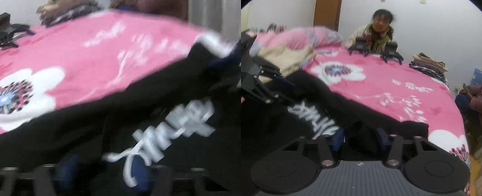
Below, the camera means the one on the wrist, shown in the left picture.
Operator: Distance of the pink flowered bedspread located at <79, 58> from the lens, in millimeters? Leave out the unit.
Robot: 370
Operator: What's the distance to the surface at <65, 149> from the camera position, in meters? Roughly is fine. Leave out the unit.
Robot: 0.15
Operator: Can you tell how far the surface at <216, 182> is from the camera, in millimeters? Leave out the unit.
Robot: 75
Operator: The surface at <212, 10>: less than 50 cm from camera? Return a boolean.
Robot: false
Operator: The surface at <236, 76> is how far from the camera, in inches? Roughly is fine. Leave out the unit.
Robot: 7
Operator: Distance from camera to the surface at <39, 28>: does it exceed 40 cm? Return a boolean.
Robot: true
